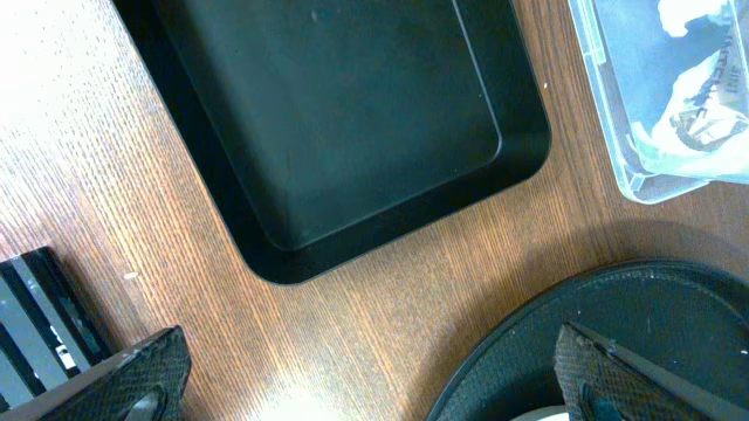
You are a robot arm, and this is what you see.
How far are the pincers' tips from the black rectangular tray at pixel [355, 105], in cm? Return JSON.
Answer:
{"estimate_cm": 17.4}
